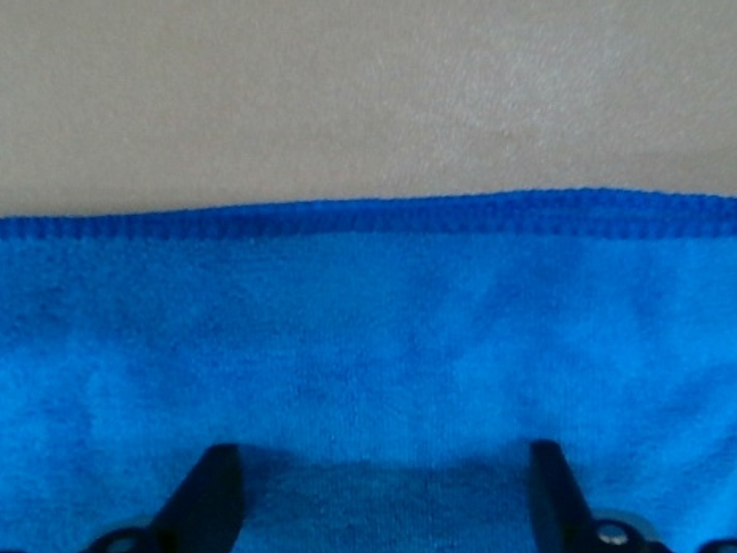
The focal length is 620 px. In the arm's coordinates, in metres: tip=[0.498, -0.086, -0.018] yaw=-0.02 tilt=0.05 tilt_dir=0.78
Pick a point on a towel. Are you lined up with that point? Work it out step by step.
Towel: at (383, 350)
Spot straight below the gripper: (384, 466)
Offset right in the image ≈ 0.000 m
Offset up in the image ≈ 0.036 m
Image right, in the arm's axes = (cos(yaw), sin(yaw)) = (cos(-0.02), sin(-0.02)) = (1.000, -0.020)
Image up, in the arm's axes = (-sin(yaw), cos(yaw)) = (0.020, 1.000)
Move = offset right × image right + offset up × image up = 0.000 × (1.000, -0.020) + 0.036 × (0.020, 1.000) = (0.001, 0.036) m
Goal = tip + move = (0.498, -0.086) + (0.001, 0.036) = (0.499, -0.050) m
Distance to move = √(0.001² + 0.036²) = 0.036 m
Lined up (within 0.02 m)? 0.036 ≥ 0.02, so no
